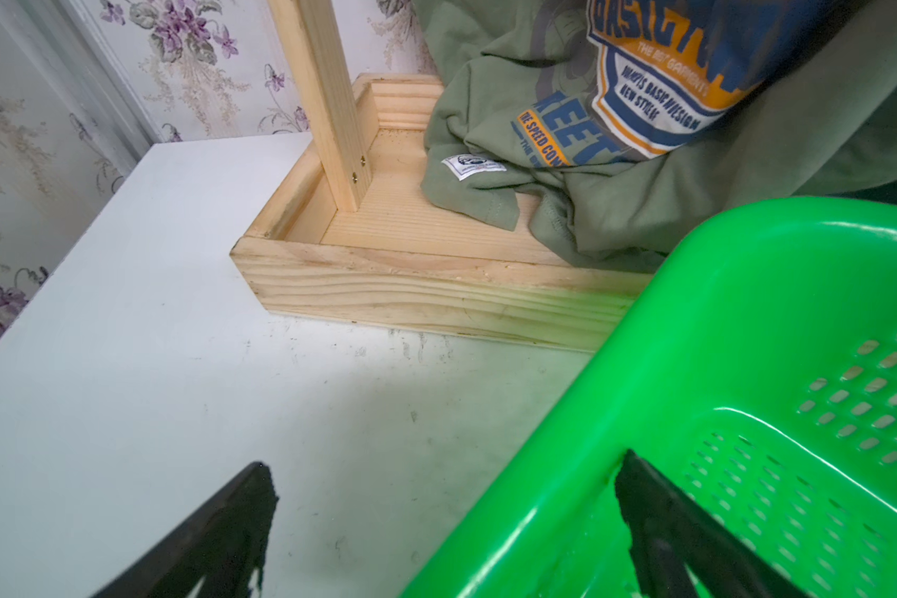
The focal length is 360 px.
Tell me the along-axis distance from the gripper's tips to the green basket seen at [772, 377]. Reply in plain English. -> Something like 5.6 centimeters.
Tell me whether the green basket sits left of the fingers. Write 1 for yes and 0 for no. -> 0
